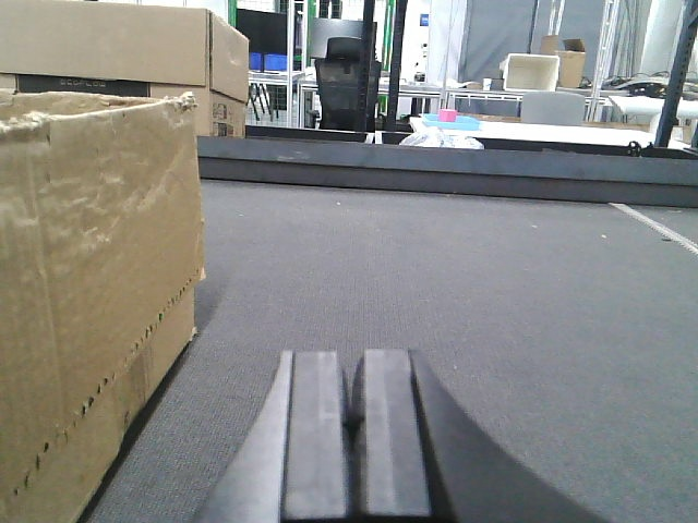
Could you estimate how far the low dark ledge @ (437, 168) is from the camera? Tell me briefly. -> Roughly 1063 millimeters.
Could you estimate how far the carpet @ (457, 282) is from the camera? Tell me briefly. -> Roughly 602 millimeters.
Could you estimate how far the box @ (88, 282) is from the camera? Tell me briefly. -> Roughly 260 millimeters.
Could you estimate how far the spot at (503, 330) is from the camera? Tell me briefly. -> Roughly 499 millimeters.
